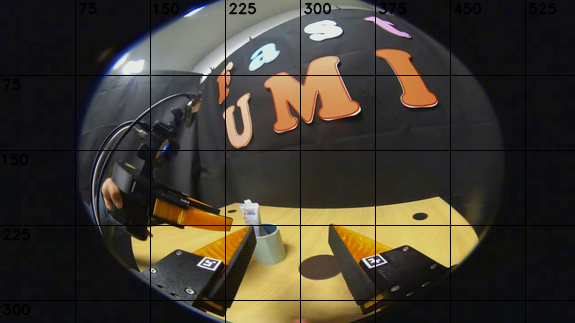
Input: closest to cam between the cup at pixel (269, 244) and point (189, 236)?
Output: the cup at pixel (269, 244)
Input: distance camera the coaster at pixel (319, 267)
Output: about 232 millimeters
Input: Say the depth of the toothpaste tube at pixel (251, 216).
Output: about 274 millimeters
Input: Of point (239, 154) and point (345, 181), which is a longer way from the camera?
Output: point (239, 154)
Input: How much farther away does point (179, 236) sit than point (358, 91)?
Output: about 62 millimeters
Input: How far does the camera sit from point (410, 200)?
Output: about 370 millimeters
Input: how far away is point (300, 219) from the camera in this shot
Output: about 531 millimeters
